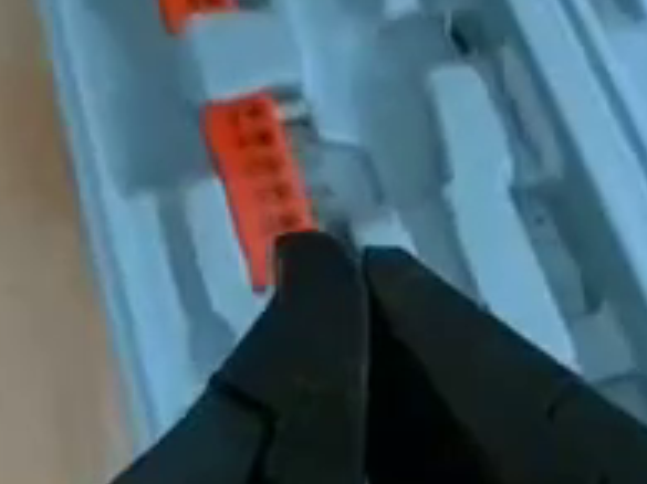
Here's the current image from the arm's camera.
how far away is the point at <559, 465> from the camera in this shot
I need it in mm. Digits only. 65
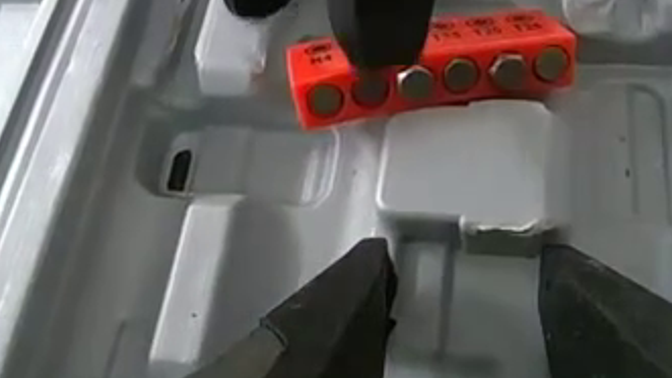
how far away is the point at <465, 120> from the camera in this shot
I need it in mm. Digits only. 105
